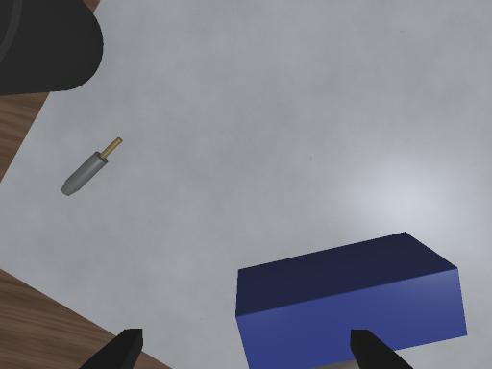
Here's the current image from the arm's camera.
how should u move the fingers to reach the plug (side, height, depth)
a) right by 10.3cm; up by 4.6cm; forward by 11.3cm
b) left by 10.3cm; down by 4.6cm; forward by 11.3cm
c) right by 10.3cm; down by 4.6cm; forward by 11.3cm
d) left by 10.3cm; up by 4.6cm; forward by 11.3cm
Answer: d)
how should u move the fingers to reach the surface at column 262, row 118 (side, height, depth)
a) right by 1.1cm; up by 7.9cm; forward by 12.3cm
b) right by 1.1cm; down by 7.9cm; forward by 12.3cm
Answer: a)
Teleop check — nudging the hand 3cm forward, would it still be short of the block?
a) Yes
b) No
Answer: a)
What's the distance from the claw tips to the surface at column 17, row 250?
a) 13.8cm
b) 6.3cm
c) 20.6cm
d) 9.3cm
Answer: c)
